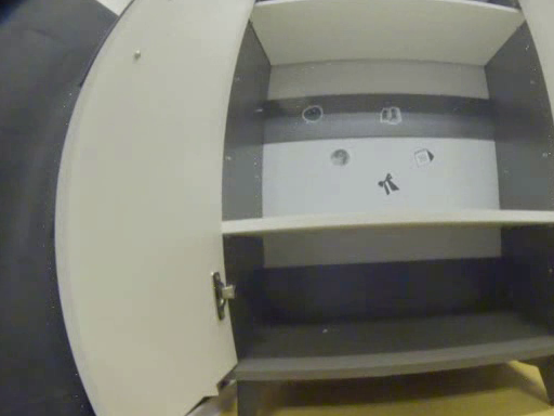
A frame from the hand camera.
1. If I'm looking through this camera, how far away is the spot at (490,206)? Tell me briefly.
Roughly 612mm.
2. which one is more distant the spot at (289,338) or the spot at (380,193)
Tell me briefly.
The spot at (380,193), by depth.
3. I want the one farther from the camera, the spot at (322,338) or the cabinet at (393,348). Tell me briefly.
The spot at (322,338), by depth.
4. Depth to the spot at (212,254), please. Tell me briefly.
It's 441mm away.
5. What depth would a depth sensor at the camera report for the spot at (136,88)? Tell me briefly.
It's 299mm away.
